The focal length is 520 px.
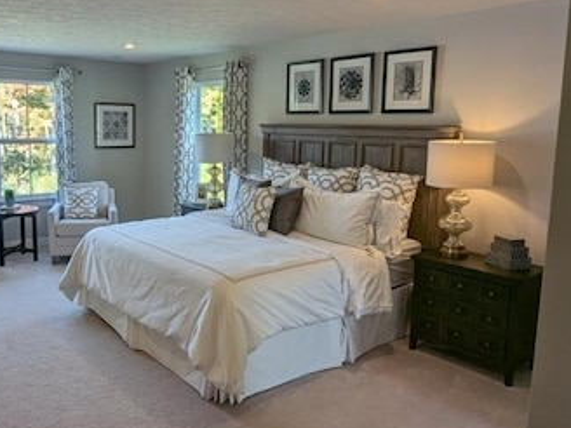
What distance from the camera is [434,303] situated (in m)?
3.78

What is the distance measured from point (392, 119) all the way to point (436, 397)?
2.20 metres

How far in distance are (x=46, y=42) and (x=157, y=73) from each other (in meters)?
1.98

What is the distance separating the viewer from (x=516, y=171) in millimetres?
3851

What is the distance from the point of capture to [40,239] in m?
6.28

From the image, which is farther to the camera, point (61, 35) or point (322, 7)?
point (61, 35)

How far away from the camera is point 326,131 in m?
4.78

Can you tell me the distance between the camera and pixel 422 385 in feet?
11.2

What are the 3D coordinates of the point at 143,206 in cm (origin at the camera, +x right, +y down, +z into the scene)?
(-206, -11, 726)

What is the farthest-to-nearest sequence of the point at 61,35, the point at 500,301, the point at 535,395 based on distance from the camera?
the point at 61,35, the point at 500,301, the point at 535,395

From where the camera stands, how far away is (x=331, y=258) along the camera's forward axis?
3487mm

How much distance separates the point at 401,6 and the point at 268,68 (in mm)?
1913

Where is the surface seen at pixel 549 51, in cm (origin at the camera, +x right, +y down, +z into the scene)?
(165, -105, 362)

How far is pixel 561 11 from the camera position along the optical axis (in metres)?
3.54

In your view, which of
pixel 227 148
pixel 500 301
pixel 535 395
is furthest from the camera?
pixel 227 148

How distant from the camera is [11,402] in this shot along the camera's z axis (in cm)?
276

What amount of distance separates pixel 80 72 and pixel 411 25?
13.6ft

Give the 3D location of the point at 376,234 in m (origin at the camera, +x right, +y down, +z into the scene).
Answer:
(0.65, 0.14, 4.03)

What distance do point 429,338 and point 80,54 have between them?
491cm

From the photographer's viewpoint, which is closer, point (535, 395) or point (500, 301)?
point (535, 395)

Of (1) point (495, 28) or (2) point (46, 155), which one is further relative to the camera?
(2) point (46, 155)

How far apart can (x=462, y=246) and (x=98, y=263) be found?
2.67 metres

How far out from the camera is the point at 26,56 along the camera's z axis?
576 cm
